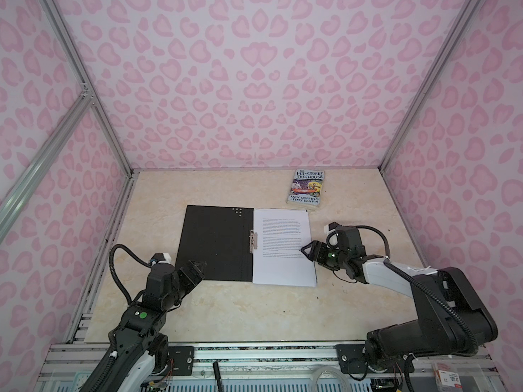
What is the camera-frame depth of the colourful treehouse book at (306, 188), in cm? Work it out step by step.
Edge pixels: (289, 184), (322, 192)
Physical size ≈ 13.9 cm
Size in pixels = √((322 − 289)² + (192 − 184)²) = 34 px
Focal length ≈ 270 px
Depth = focal length × physical size ÷ size in pixels = 270 × 13.9 ÷ 34 = 110.4 cm
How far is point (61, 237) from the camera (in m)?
0.835
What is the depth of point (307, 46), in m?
0.872
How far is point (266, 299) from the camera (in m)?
0.862
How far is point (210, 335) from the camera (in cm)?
79.9
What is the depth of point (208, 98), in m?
1.002
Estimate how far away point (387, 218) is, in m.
1.064
